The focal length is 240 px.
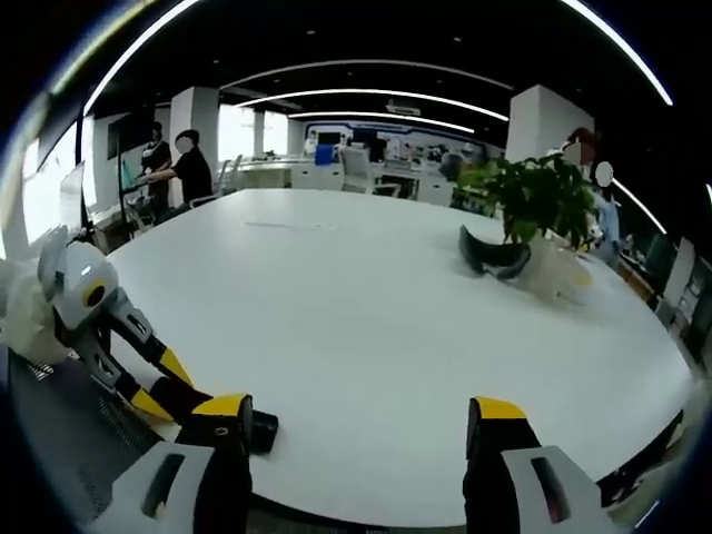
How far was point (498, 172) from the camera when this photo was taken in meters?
0.464

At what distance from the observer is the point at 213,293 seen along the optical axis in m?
0.334

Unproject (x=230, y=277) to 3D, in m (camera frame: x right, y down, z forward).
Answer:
(-0.228, -0.016, 0.376)

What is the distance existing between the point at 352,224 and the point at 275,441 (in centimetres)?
58.6

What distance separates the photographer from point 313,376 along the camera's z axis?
23.0 cm

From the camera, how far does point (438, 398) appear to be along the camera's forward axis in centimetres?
21.3

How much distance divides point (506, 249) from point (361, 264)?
1.107ft

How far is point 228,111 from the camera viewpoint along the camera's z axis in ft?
11.311

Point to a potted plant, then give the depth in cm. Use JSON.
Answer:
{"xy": [534, 195], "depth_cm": 34.3}

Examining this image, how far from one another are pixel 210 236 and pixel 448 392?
0.645 m

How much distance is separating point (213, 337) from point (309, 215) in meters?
0.544

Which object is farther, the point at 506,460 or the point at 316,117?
the point at 316,117

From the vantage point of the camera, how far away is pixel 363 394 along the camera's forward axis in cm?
21.7

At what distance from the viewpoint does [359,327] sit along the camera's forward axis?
301mm

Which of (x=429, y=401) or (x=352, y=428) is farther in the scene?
(x=429, y=401)

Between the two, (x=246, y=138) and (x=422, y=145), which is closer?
(x=246, y=138)

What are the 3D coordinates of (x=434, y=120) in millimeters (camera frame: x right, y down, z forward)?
(1943, -4229, 4660)

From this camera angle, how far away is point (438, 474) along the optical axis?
14.3cm
